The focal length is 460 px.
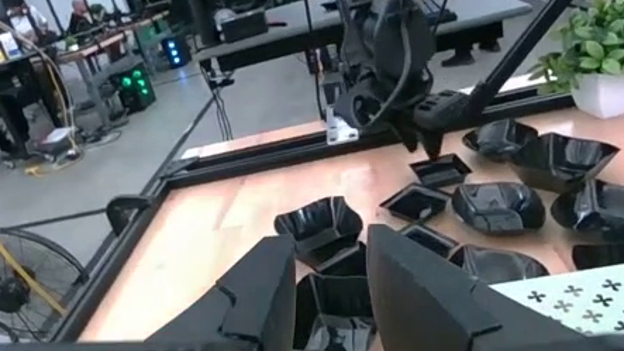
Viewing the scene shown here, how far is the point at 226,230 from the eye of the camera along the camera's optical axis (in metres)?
0.611

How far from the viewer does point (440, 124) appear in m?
0.497

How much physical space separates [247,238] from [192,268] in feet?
0.253

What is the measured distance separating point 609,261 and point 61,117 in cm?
525.6

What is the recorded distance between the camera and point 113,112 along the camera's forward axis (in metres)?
5.253

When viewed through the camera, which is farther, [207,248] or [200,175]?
[200,175]

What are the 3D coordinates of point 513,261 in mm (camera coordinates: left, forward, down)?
(-169, 398, 72)

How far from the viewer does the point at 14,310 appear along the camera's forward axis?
164.5cm

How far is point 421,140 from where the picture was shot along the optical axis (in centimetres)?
56.6

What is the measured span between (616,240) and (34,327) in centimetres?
189.9

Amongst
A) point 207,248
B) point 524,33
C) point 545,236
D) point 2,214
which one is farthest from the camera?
point 2,214

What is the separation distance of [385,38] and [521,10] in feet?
2.477

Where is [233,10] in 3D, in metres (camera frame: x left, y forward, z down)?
(0.209, 1.173, -0.433)

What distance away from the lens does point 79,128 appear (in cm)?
483.4

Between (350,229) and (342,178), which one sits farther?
(342,178)

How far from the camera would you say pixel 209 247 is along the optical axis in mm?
583

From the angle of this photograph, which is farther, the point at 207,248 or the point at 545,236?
the point at 207,248

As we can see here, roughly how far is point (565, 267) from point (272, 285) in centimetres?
41.6

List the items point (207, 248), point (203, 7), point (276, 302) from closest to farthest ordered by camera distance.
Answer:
1. point (276, 302)
2. point (207, 248)
3. point (203, 7)

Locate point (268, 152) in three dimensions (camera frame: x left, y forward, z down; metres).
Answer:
(0.078, 0.791, -0.040)

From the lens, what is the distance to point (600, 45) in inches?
23.00

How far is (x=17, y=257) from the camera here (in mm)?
1536
